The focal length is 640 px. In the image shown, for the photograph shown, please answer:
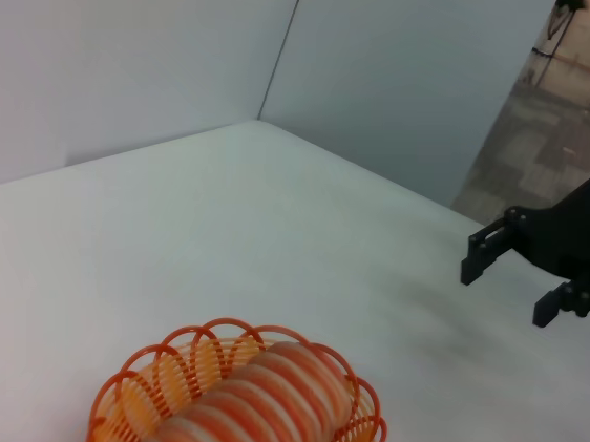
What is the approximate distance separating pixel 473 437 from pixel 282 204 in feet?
1.038

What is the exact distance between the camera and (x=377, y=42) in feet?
2.700

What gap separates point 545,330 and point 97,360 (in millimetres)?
432

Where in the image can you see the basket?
(114, 403)

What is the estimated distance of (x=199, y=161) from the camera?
0.704m

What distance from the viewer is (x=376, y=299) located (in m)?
0.564

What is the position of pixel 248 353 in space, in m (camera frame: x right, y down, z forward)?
(-0.028, 0.078, 0.379)

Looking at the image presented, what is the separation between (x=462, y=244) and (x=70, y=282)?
465 mm

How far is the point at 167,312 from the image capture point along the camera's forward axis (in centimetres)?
44.7

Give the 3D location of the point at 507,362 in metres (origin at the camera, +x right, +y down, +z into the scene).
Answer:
(0.178, 0.119, 0.547)

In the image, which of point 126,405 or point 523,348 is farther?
point 523,348

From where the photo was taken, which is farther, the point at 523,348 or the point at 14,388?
the point at 523,348

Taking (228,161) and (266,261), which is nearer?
(266,261)

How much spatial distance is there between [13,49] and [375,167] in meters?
0.542

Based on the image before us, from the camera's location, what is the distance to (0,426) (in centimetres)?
32.1

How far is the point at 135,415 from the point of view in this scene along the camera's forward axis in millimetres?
314

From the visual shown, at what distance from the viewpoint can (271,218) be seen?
2.088 feet

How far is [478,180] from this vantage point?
9.445 ft
